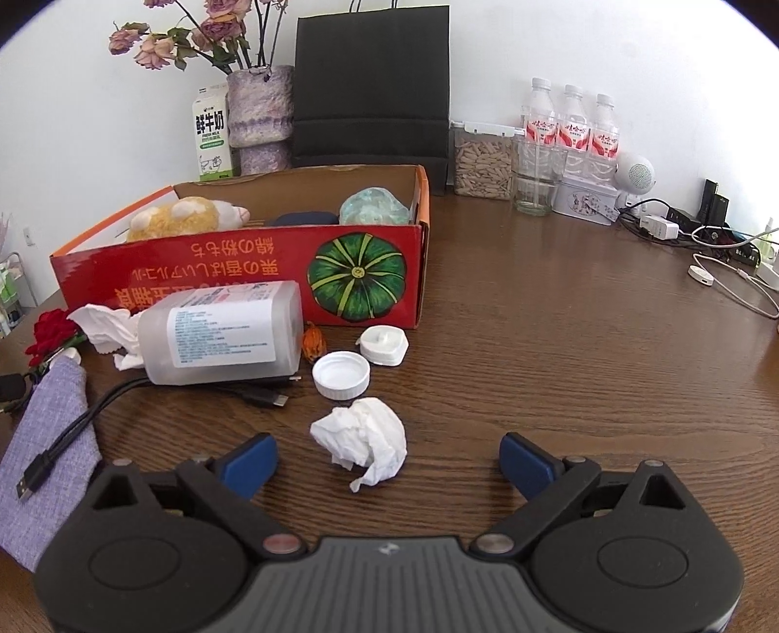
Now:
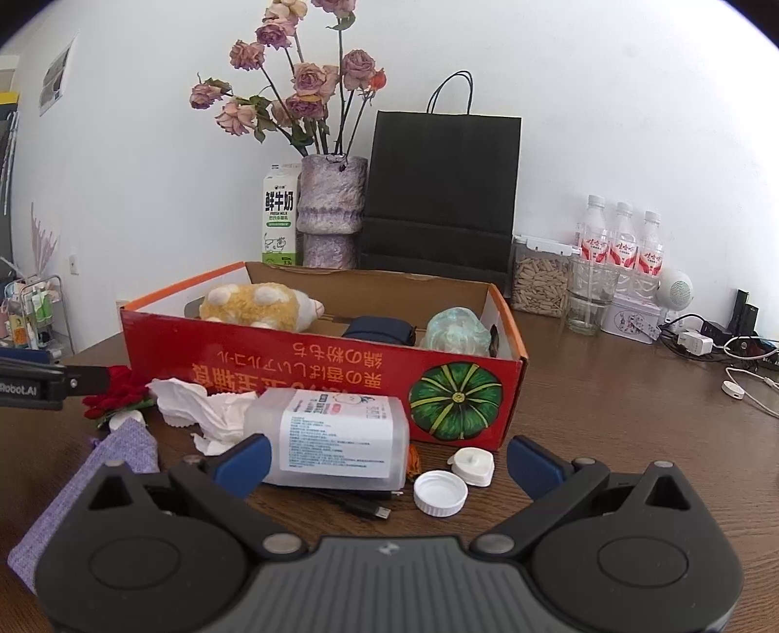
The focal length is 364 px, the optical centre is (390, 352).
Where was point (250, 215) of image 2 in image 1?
[187, 142]
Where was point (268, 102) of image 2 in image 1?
[187, 32]
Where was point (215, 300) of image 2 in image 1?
[137, 225]
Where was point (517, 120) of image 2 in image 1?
[446, 7]
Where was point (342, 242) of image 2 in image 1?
[275, 150]
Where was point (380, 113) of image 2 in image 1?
[300, 20]
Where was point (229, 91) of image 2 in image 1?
[147, 30]
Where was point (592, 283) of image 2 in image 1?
[540, 164]
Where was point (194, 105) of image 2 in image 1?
[113, 52]
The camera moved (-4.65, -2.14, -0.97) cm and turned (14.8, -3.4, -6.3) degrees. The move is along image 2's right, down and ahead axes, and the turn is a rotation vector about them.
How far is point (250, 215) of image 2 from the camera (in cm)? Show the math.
Match in image 1: (187, 142)
Lens distortion: too large to triangulate
Estimated depth ≈ 77.6 cm
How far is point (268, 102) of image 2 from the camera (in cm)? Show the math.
Match in image 1: (187, 32)
Lens distortion: too large to triangulate
Estimated depth ≈ 54.9 cm
